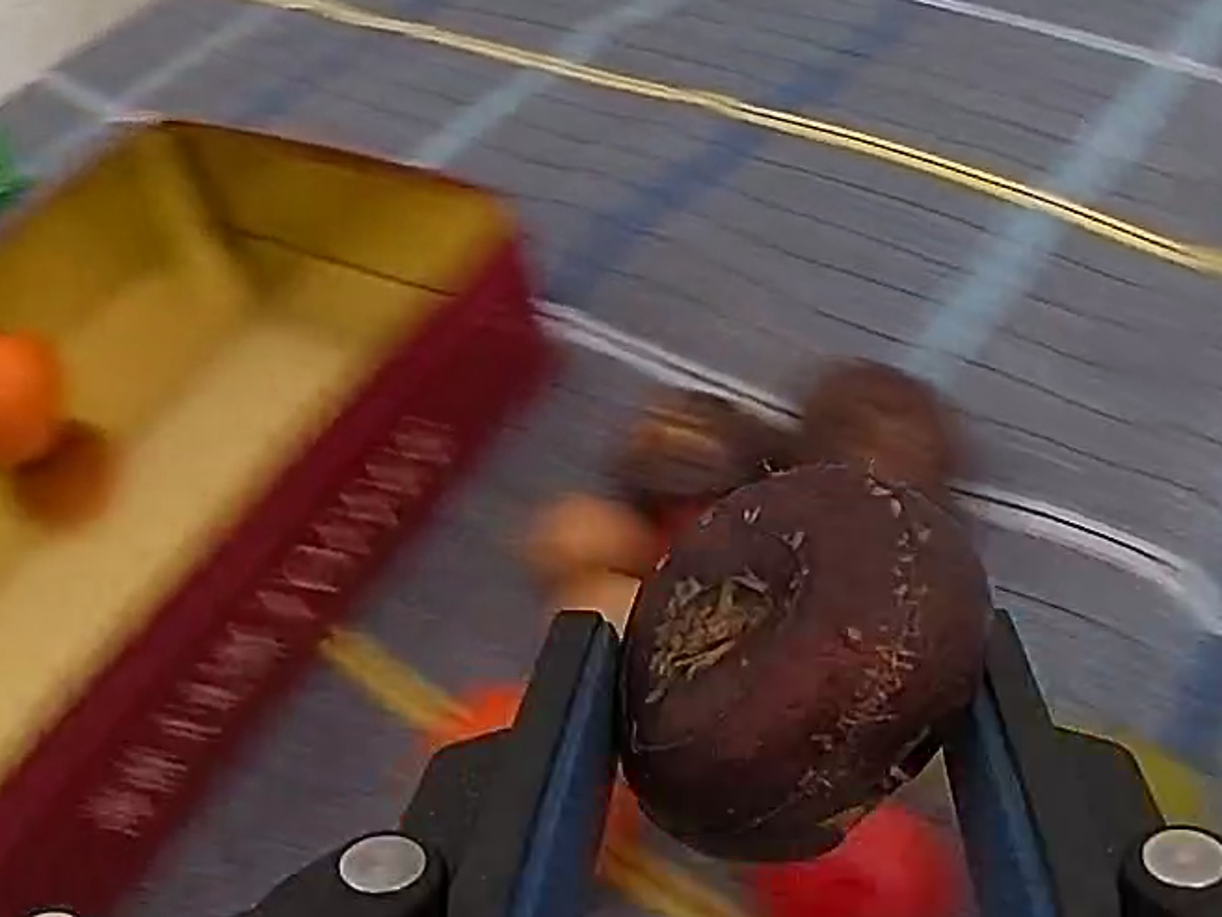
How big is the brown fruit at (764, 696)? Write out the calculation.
Physical size ~ 4.1 cm
Edges: (664, 827), (921, 493)
Apparent size = sqrt((921 - 664)**2 + (827 - 493)**2) = 421 px
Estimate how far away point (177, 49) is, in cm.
50.6
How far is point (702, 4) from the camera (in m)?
0.457
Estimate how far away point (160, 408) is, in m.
0.311
